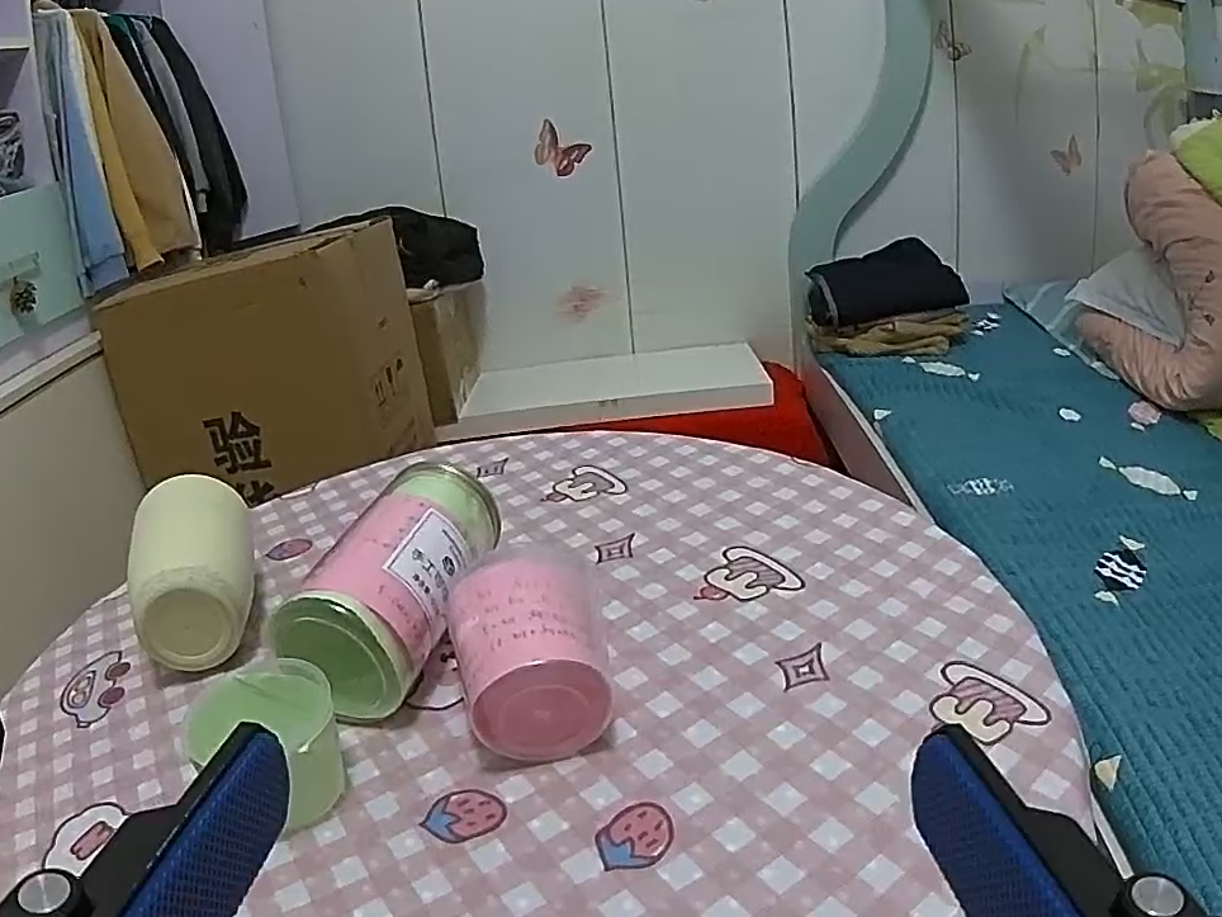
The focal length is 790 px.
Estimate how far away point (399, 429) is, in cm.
126.0
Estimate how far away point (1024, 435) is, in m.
1.12
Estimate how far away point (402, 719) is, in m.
0.34
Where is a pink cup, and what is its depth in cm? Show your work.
Location: (520, 611)
Edges: (510, 547), (552, 760)
Size in the image = sqrt((552 - 510)^2 + (760 - 547)^2) = 217 px
Physical size ≈ 9.0 cm
Distance = focal length * physical size / size in the image = 790 * 9.0 / 217 = 32.8 cm
